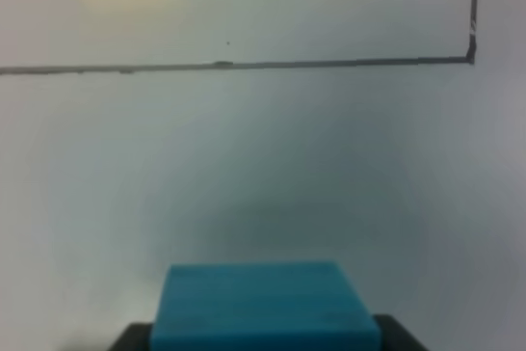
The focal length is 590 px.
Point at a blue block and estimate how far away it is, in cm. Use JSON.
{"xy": [268, 346], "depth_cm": 10.1}
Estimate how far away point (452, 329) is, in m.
0.22
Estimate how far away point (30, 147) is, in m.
0.23
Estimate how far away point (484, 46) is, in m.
0.22
